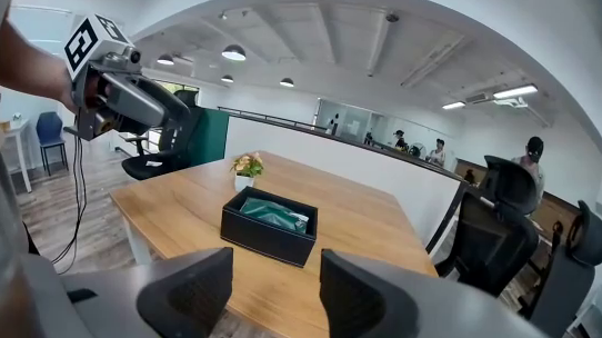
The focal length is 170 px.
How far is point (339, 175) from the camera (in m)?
1.14
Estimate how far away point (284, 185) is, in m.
0.79
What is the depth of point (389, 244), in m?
0.48
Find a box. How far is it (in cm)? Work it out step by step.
Location: (256, 235)
Opposite edges: (222, 210), (315, 239)
Size in the image = sqrt((315 - 222)^2 + (239 - 210)^2) = 97 px
Real size ≈ 20.5 cm
Depth = focal length * real size / size in the image = 170 * 20.5 / 97 = 35.9 cm
